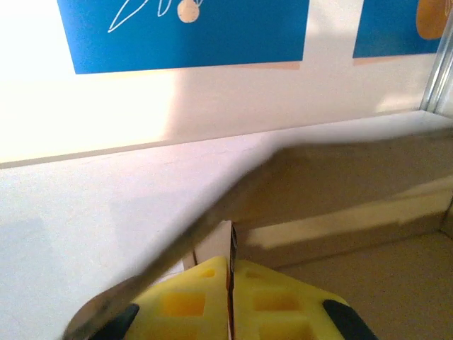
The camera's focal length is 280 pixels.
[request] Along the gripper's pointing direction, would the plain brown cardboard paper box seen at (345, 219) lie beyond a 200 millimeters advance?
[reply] Nope.
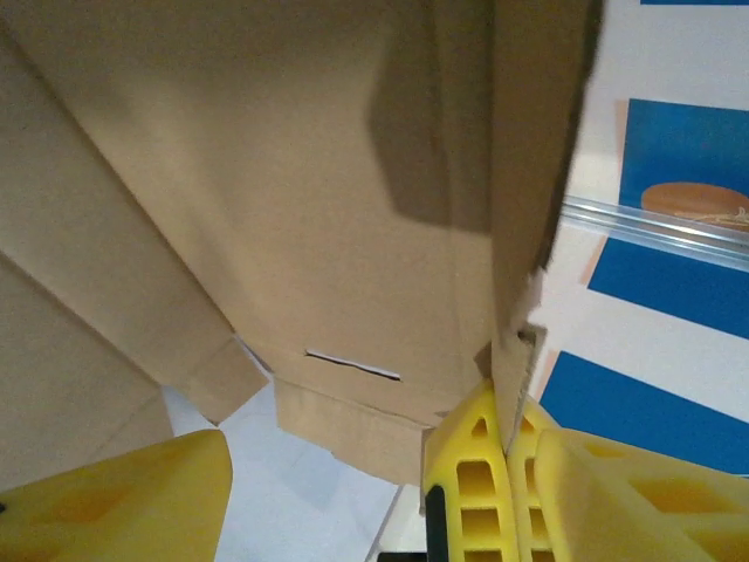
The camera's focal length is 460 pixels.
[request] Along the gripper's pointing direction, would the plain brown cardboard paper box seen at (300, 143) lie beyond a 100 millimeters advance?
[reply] Nope.
